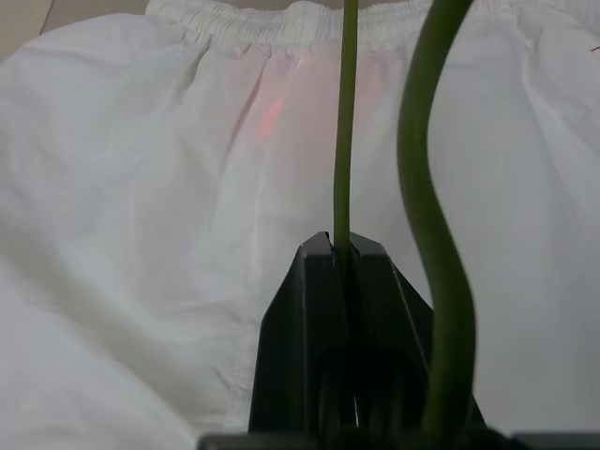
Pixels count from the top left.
Quick one: depth of the spot at (x=523, y=102)?

0.208 m.

Please verify whether the lens is less than 0.47 m from the spot at (x=236, y=62). Return a boolean.

True

Along the optical axis, what's the offset from the spot at (x=517, y=90) to the spot at (x=245, y=37)?

0.035 m.

Give me the depth of the spot at (x=184, y=105).

0.235 m.

Estimate the true distance between the spot at (x=184, y=105) and the spot at (x=517, y=90).

0.198 m.

what depth is the spot at (x=216, y=127) at

0.226 m.

How far away from the viewer does the spot at (x=62, y=222) sit?

0.223 m.

